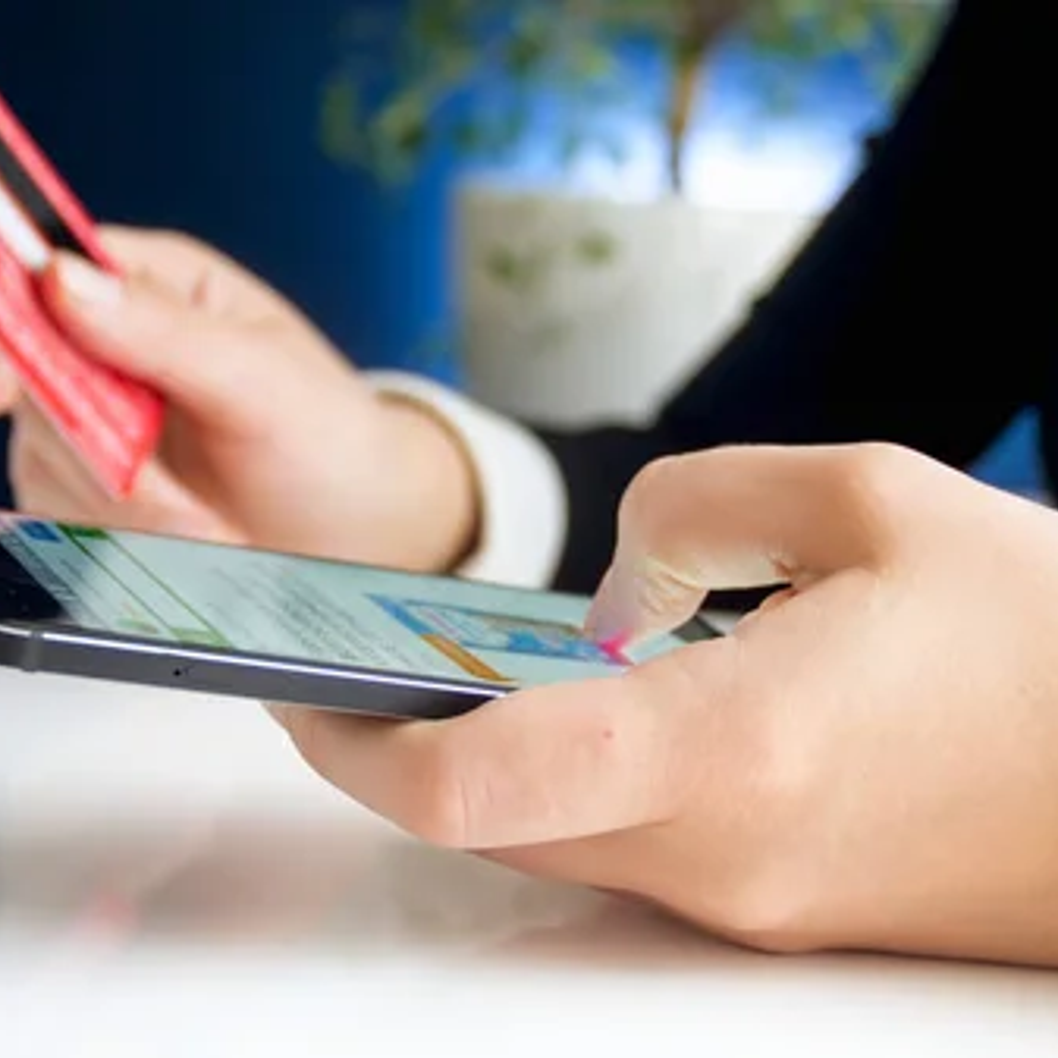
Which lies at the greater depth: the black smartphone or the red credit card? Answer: The more distant is the red credit card.
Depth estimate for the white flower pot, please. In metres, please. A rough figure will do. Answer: It's 1.35 m away.
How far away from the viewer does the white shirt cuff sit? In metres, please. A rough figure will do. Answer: Maybe 0.70 m.
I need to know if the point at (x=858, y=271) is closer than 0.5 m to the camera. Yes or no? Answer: No
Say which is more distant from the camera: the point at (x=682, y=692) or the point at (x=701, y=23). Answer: The farther one is the point at (x=701, y=23).
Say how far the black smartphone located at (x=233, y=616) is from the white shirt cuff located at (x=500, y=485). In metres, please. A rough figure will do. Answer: Just about 0.24 m.
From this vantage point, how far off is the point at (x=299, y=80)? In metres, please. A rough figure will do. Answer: It's 1.52 m away.
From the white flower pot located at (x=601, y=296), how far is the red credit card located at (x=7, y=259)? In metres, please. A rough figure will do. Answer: Straight line: 0.74 m.
